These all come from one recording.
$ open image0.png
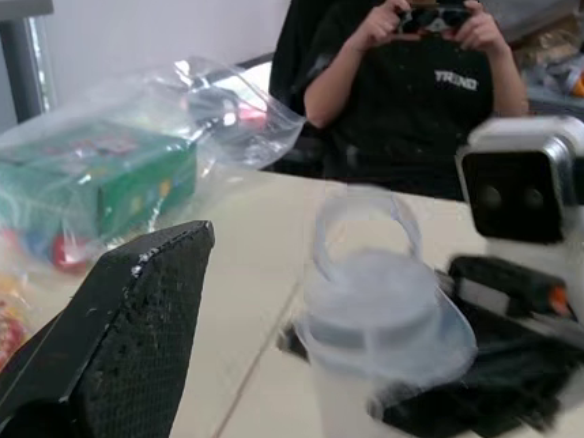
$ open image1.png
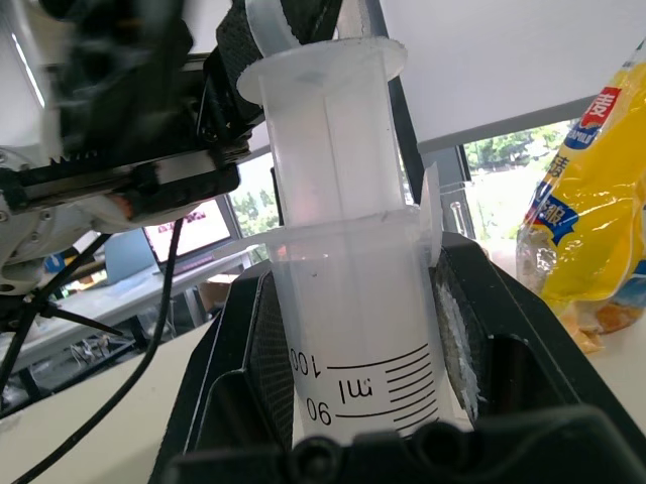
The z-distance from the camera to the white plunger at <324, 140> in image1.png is 8 cm.
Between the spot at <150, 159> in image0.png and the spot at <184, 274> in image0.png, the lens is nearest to the spot at <184, 274> in image0.png.
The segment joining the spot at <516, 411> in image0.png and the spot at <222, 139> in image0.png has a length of 57 cm.
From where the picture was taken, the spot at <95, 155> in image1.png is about 11 cm away.
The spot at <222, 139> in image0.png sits 69 cm from the camera.
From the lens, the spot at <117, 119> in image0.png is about 65 cm away.
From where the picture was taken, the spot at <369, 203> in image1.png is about 8 cm away.
